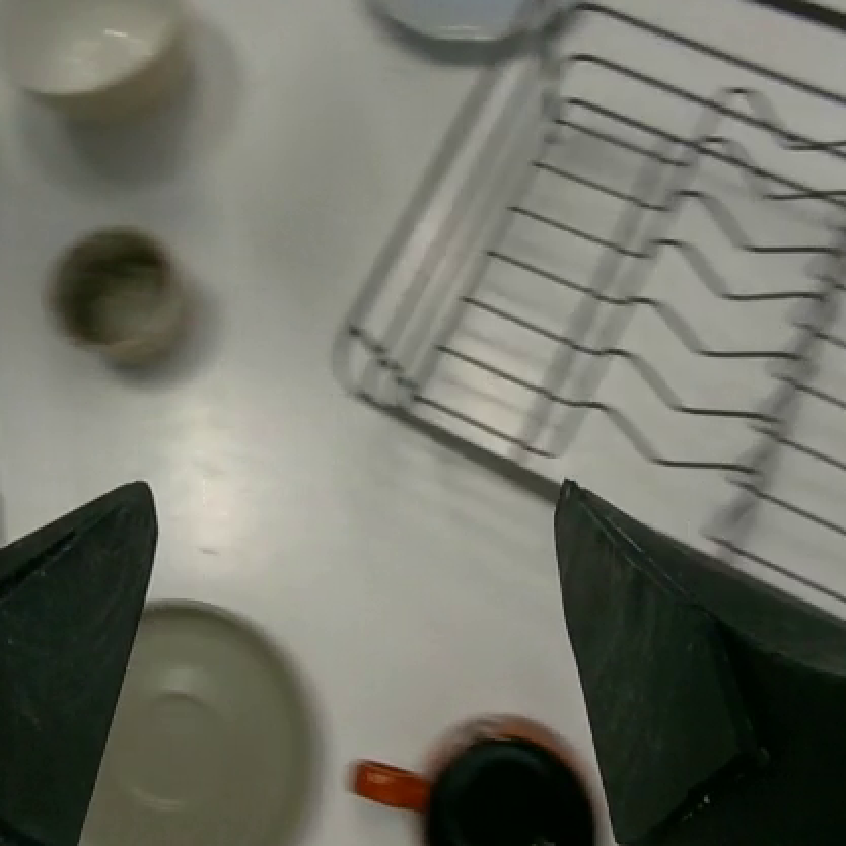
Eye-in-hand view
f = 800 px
Carrying the mug at (502,800) to the rack at (692,276) means a horizontal move to the right in the frame.
Sliding the rack at (692,276) over to the mug at (502,800) would move it in the image in this vertical direction: down.
